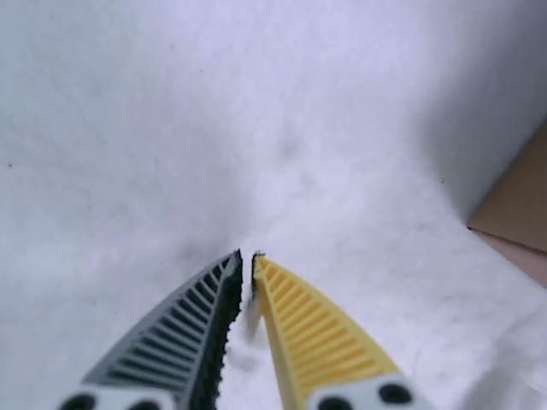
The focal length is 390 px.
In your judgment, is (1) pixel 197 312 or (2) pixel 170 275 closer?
(1) pixel 197 312

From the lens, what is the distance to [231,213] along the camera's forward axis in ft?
0.449

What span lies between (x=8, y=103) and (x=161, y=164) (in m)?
0.054

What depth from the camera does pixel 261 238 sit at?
139 mm

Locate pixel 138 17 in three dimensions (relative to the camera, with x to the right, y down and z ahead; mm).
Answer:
(-45, -62, 128)

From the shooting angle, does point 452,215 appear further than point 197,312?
Yes

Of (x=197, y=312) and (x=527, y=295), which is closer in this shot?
(x=197, y=312)

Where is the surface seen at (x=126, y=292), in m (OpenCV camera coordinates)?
(-0.052, 0.031, 0.137)

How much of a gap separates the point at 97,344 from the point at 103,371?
0.066 m

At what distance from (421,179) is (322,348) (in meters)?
0.079

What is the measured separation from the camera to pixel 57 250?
0.444ft

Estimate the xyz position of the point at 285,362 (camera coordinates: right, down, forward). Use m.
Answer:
(0.002, 0.036, 0.090)

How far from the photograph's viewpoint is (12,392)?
13.7cm

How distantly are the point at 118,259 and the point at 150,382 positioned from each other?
2.66 inches

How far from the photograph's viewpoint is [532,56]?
141 millimetres

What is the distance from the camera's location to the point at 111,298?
0.451 feet

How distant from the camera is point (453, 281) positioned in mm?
147

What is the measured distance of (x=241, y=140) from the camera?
0.135 m

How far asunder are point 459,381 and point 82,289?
0.146m

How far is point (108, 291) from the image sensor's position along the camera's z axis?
13.7 centimetres

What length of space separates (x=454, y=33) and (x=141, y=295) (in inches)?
5.70
